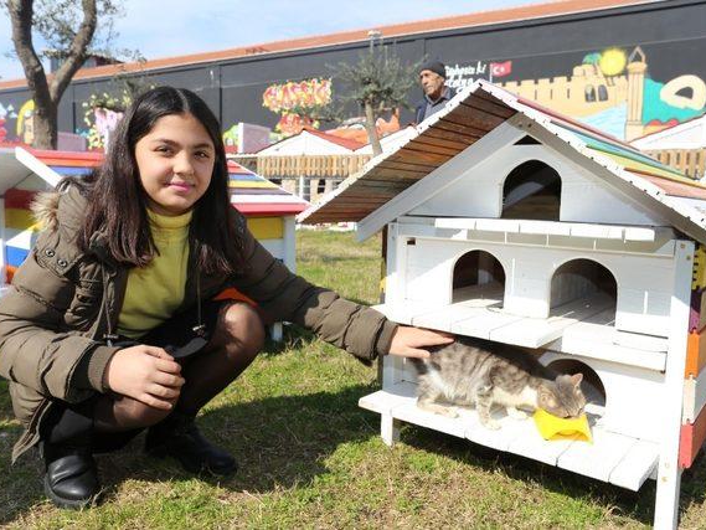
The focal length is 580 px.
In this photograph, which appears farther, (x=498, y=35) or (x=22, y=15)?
(x=498, y=35)

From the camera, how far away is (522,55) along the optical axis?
1983 centimetres

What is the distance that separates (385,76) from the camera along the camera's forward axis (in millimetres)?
17516

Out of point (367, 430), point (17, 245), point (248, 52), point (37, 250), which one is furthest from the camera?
point (248, 52)

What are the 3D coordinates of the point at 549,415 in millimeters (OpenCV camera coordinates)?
(794, 608, 2339)

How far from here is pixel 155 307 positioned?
2.31 metres

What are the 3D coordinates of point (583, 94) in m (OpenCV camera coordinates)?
(7.53, -5.54, 18.83)

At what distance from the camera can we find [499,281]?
3.68 metres

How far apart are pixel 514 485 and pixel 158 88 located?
82.3 inches

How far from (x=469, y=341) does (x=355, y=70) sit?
17.1 m

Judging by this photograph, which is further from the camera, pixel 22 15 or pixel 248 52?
pixel 248 52

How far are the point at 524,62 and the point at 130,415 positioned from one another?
20366mm

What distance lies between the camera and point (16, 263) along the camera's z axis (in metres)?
4.60

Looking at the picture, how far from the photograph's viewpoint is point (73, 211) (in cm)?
201

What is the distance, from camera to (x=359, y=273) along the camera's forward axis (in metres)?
7.66

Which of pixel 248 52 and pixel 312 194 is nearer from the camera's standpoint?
pixel 312 194

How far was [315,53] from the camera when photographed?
971 inches

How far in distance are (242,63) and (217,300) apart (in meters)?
26.4

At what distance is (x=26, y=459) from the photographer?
2.56 metres

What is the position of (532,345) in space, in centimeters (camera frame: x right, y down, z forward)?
(68, 30, 217)

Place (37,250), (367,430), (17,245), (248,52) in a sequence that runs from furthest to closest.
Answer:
(248,52)
(17,245)
(367,430)
(37,250)

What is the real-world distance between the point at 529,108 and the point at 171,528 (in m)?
2.01

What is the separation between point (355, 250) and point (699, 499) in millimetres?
8466
